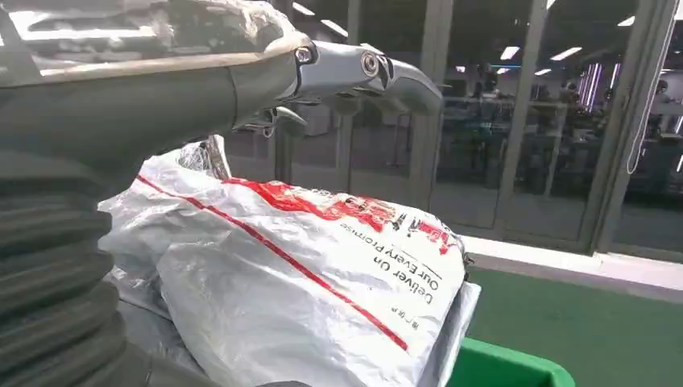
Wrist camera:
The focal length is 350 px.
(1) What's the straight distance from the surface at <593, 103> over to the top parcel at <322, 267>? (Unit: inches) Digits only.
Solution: 123.0
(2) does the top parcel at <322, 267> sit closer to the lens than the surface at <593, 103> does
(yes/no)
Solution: yes
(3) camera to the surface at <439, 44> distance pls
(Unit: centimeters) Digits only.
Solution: 277.2
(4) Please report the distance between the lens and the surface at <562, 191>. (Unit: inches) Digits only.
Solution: 110.2
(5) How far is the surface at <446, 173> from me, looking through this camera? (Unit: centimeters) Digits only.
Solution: 303.7
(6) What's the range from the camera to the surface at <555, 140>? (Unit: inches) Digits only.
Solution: 107.6
